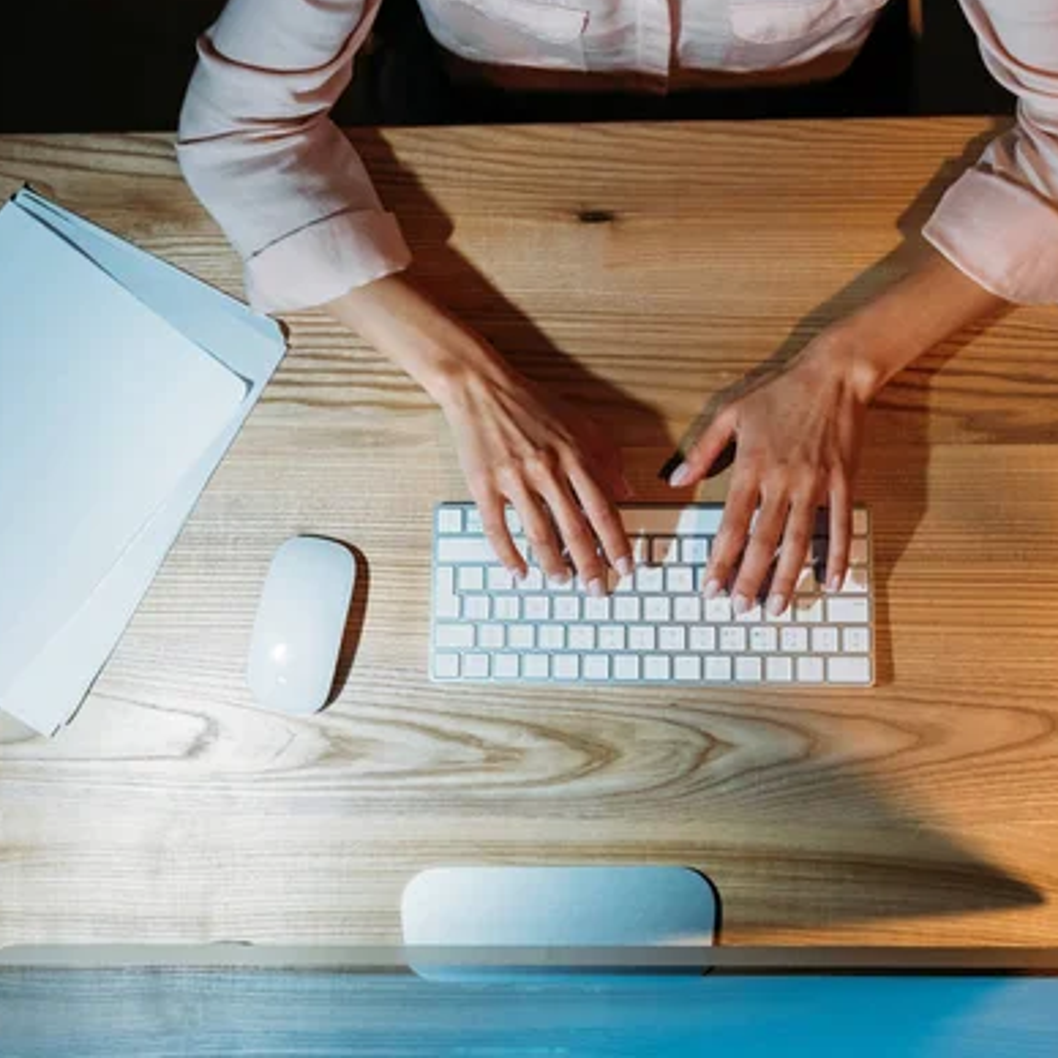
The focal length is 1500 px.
Q: What's the z-distance of the white monitor stand @ (560, 906) from the camera (mm)? Answer in JSON.
A: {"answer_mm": 934}
Q: Estimate the physical length of the white mouse near desk edge @ (301, 625) from the picture. (Unit: mm) Answer in JSON.
A: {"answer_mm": 111}
Q: How much distance separates the camera from the white mouse near desk edge @ (301, 625) (mm)? Answer in JSON.
A: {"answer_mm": 948}
Q: How much is the width of the white mouse near desk edge @ (301, 625) (mm)? Answer in JSON.
A: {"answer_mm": 55}
Q: how long is the white keyboard @ (642, 614) actually, not in the image
(Unit: mm) Answer in JSON.
A: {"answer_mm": 274}
Q: How far away from the viewer does the white keyboard @ (642, 614) sit (mm)? Answer in JSON.
A: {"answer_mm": 955}
